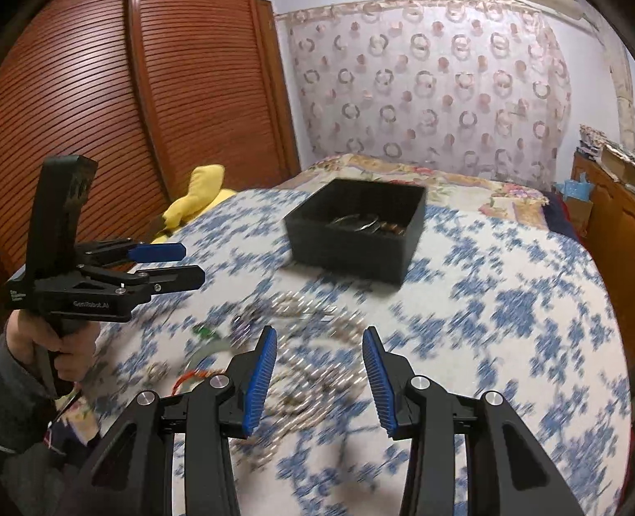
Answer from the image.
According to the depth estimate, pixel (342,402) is 155mm from the camera.
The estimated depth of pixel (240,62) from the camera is 924mm.
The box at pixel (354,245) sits 233mm from the camera.
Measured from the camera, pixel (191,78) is 746mm away.
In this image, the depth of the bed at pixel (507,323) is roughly 175mm.
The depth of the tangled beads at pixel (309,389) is 165mm.
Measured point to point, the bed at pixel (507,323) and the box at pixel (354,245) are 162mm apart.
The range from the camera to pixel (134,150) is 679mm.
